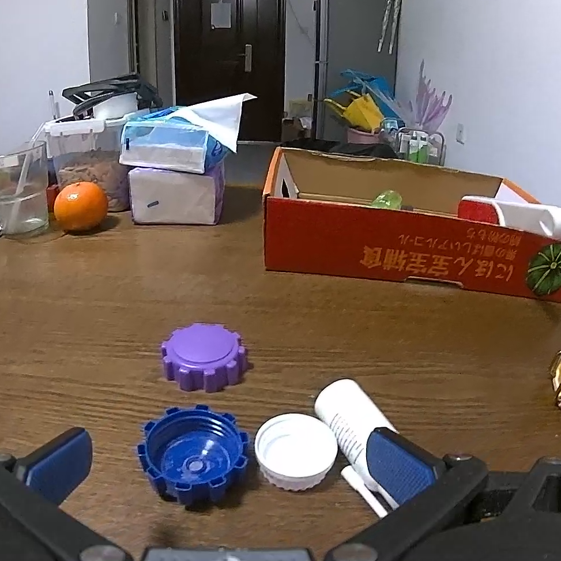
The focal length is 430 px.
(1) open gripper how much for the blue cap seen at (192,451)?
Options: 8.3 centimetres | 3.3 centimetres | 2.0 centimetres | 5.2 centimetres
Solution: 5.2 centimetres
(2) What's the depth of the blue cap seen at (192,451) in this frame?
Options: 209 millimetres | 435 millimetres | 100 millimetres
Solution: 209 millimetres
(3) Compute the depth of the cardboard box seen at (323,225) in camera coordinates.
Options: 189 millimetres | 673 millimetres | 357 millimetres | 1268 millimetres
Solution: 357 millimetres
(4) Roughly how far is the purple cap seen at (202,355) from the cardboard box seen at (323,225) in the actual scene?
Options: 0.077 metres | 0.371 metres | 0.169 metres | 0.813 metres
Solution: 0.169 metres
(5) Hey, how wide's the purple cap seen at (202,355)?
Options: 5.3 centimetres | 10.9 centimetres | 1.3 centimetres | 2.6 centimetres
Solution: 5.3 centimetres
